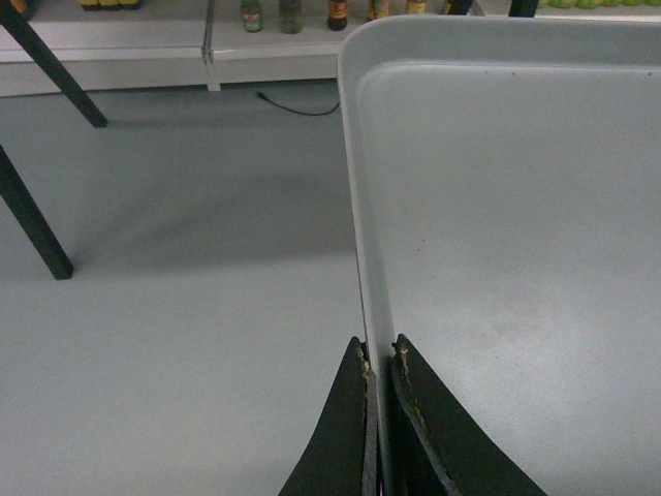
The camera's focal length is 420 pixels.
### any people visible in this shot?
No, nobody in view.

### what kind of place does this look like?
It looks like a store or a mock-up of one, with a plain grey floor and goods on low white shelving.

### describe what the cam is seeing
Dark gripper fingers are at the rim of a large pale grey tray or bin, with a grey floor, dark metal legs, a loose black cable and a white shelf of bottles behind.

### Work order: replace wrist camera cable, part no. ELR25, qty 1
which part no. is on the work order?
ELR25

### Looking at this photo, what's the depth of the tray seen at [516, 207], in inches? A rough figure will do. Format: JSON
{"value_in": 5}

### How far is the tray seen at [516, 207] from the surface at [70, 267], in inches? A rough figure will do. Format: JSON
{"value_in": 46}

